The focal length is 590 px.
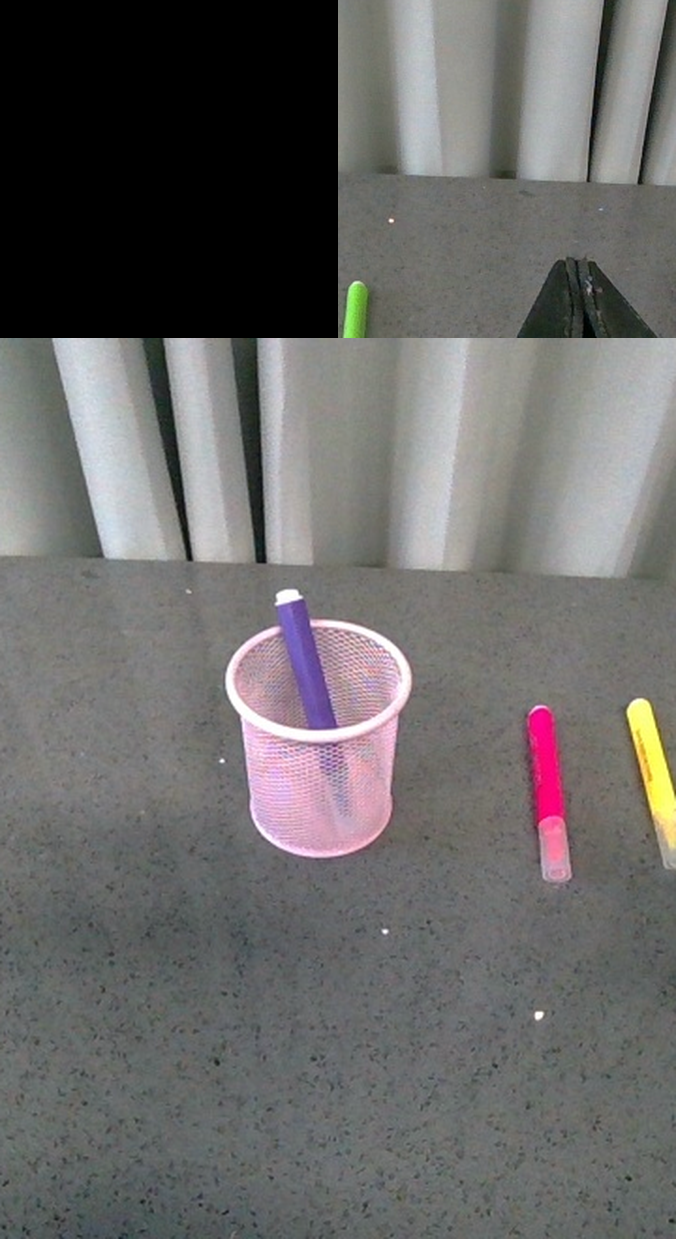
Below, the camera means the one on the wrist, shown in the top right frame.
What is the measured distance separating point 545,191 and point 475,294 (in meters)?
0.17

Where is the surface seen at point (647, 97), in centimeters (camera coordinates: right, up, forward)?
(14.4, 7.3, 59.7)

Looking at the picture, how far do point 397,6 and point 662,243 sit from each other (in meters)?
0.34

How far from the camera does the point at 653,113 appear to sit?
24.79 inches

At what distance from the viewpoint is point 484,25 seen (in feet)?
1.85

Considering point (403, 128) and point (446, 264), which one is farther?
point (403, 128)

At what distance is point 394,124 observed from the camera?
0.65 metres

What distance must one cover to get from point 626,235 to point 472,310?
0.18 metres

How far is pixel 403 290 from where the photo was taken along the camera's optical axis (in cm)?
49.0

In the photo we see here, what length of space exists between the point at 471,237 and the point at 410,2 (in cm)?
22.7

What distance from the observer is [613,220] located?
0.59 metres

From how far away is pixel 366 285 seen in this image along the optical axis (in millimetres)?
493

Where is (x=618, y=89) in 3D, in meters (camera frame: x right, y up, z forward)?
(0.112, 0.081, 0.589)

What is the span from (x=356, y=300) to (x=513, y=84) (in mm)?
276

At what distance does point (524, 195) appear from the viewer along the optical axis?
62.0 cm

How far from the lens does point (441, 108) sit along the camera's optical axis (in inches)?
23.22

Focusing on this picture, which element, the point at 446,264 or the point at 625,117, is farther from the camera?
the point at 625,117

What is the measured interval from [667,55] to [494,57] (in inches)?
6.81

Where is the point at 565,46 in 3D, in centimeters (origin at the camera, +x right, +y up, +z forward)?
(5.5, 11.7, 55.5)

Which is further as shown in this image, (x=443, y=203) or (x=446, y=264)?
(x=443, y=203)

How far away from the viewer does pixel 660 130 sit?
62.4 cm
